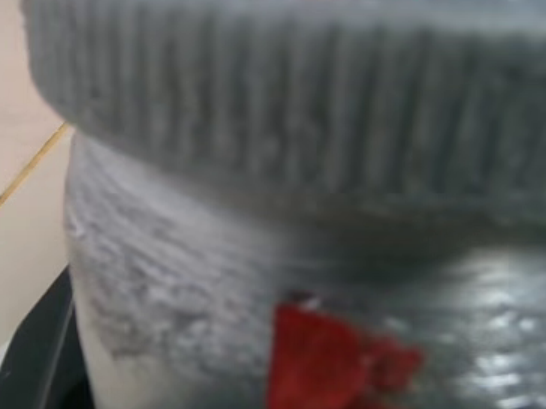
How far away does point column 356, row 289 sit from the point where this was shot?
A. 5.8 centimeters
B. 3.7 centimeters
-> A. 5.8 centimeters
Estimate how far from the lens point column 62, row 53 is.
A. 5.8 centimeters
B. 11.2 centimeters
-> A. 5.8 centimeters
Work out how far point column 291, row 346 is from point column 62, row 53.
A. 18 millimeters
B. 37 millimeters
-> B. 37 millimeters
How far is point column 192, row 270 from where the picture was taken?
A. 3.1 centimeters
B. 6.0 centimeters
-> B. 6.0 centimeters
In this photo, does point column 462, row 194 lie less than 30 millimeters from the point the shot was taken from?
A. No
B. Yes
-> A. No
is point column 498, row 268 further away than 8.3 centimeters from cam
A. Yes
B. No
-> B. No
